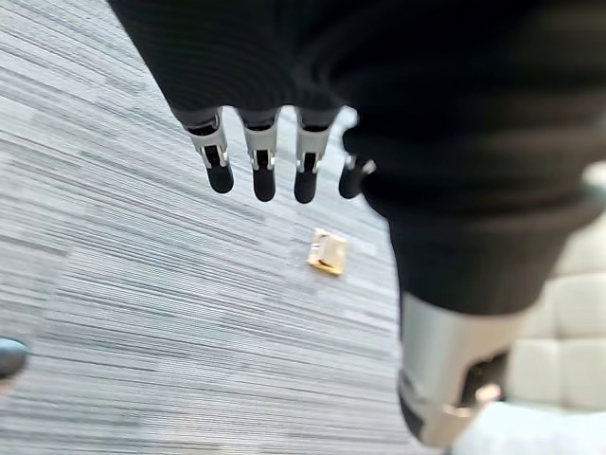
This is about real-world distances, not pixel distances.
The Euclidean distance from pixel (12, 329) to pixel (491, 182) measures 677 mm.
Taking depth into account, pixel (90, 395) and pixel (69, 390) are 33 mm apart.
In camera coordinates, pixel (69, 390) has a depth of 496 mm.
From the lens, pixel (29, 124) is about 535 mm away.
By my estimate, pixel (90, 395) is 509 mm from the camera.
